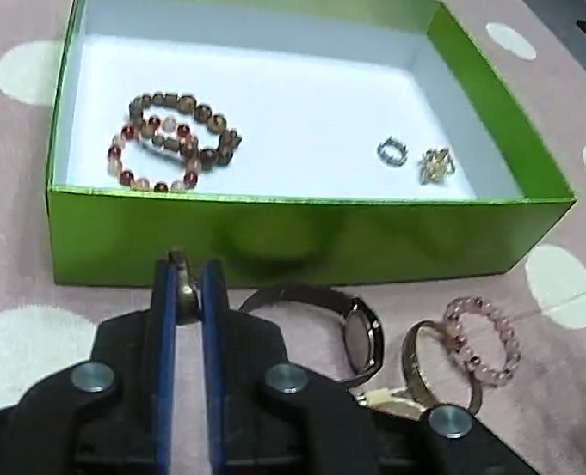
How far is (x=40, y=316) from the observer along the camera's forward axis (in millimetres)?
220

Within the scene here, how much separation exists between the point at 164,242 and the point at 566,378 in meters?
0.258

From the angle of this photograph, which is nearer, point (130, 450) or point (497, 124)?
point (130, 450)

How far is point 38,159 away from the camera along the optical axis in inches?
10.49

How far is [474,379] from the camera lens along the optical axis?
0.273 m

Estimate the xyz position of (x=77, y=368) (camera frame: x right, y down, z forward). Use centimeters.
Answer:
(-3.4, 2.3, 8.0)

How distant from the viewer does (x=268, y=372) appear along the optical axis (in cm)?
8.6

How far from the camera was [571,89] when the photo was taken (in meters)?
0.531

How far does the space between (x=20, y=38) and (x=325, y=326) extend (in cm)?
28.0

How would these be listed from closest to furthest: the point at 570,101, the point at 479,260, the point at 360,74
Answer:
the point at 479,260 → the point at 360,74 → the point at 570,101

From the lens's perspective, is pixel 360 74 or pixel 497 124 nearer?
pixel 497 124

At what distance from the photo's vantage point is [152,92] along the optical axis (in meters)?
0.321

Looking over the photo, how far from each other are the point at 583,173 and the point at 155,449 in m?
0.468

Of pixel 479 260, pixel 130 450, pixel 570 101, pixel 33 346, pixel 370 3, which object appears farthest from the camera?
pixel 570 101

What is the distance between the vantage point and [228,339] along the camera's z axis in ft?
0.308

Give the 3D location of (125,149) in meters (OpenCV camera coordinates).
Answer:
(-0.095, -0.049, 0.286)

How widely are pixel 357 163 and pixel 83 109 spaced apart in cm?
17.6

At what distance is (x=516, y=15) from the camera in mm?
614

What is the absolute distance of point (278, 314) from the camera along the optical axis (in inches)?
10.34

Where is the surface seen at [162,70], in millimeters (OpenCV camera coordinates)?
(-87, -112, 335)

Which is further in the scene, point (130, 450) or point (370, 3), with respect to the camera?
point (370, 3)

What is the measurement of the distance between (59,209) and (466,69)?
299 mm

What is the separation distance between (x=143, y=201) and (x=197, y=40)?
213mm
